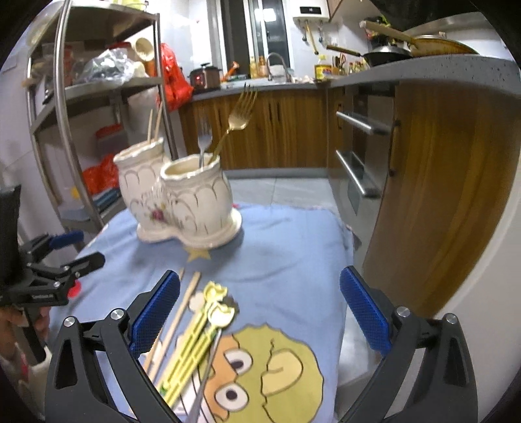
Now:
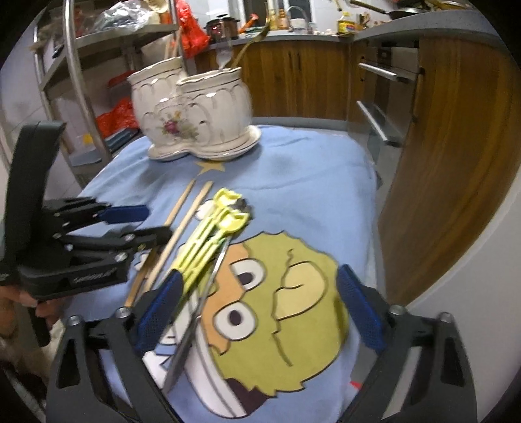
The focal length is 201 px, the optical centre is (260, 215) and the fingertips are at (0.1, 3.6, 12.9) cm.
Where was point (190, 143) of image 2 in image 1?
[176, 230]
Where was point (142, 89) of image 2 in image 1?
[128, 176]
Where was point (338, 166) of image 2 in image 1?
[315, 251]
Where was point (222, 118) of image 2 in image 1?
[205, 214]
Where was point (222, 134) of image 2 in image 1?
[207, 228]
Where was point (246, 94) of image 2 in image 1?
[226, 187]
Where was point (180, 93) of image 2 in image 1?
[165, 186]
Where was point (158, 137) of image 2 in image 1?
[146, 222]
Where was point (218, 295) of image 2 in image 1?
[216, 378]
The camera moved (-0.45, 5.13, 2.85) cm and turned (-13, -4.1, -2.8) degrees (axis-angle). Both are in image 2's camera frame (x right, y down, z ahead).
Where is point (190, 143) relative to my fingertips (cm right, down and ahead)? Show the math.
Same point in image 1: (176, 230)
Lens distortion: too large to triangulate
Depth: about 24.5 cm
Right of the camera: about -9.5 cm
Down from the camera: about -9.7 cm
Offset = (right, down, depth) - fingertips = (-9.5, -9.7, 24.5) - (0.1, 3.6, 12.9) = (-9.6, -13.3, 11.6) cm
Would closing now pinch that exact spot? no
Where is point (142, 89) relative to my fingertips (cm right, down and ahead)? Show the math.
Same point in image 1: (128, 176)
Lens distortion: too large to triangulate
Depth: about 18.6 cm
Right of the camera: about -15.2 cm
Down from the camera: about -16.1 cm
Offset = (right, down, depth) - fingertips = (-15.2, -16.1, 18.6) - (0.1, 3.6, 12.9) = (-15.3, -19.7, 5.7) cm
Would closing now pinch that exact spot? no
